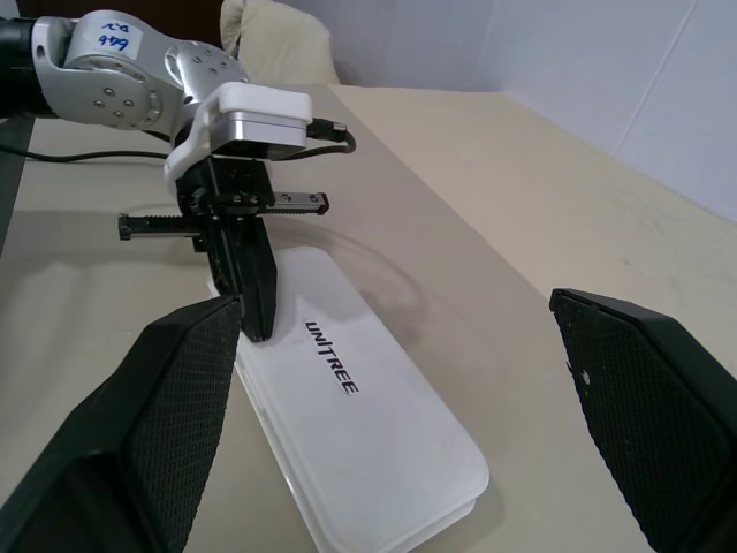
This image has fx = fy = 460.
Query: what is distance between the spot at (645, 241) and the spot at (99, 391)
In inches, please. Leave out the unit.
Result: 24
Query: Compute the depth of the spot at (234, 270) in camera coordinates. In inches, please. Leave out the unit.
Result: 10
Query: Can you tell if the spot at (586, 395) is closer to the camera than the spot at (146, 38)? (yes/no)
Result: Yes.
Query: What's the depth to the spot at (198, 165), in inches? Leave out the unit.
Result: 10
